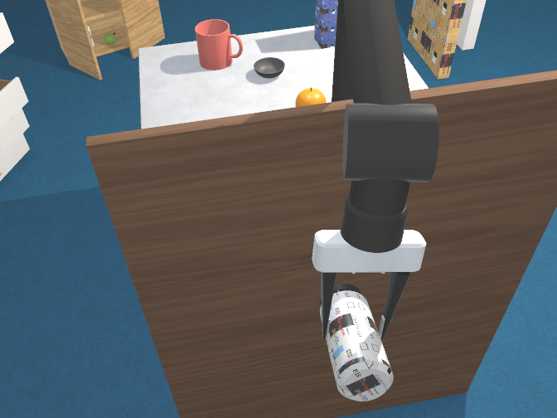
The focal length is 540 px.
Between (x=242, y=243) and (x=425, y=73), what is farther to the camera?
(x=425, y=73)

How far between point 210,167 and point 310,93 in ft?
1.886

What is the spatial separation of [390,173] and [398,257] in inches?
4.67

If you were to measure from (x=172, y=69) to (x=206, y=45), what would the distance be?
12.8 cm

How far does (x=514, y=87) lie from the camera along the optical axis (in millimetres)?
767

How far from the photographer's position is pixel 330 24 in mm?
1492

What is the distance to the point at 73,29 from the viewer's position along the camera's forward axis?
2.495m

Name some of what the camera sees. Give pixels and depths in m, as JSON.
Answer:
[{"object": "mug", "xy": [215, 45], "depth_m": 1.423}, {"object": "bowl", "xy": [268, 67], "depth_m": 1.466}, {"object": "jar", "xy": [356, 347], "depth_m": 0.641}]

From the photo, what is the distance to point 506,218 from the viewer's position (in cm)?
97.3

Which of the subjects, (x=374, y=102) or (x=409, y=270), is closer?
(x=374, y=102)

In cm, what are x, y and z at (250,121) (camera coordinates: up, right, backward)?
(11.6, -3.7, -72.0)

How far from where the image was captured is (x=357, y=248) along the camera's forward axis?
591mm

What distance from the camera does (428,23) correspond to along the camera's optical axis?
253.8cm

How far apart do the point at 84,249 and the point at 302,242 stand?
118.8 cm

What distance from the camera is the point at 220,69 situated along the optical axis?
1.475 m

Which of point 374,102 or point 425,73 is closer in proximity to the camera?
point 374,102

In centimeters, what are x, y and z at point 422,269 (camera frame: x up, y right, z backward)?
(-11.2, 26.8, -103.2)

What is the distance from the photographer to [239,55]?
4.808ft
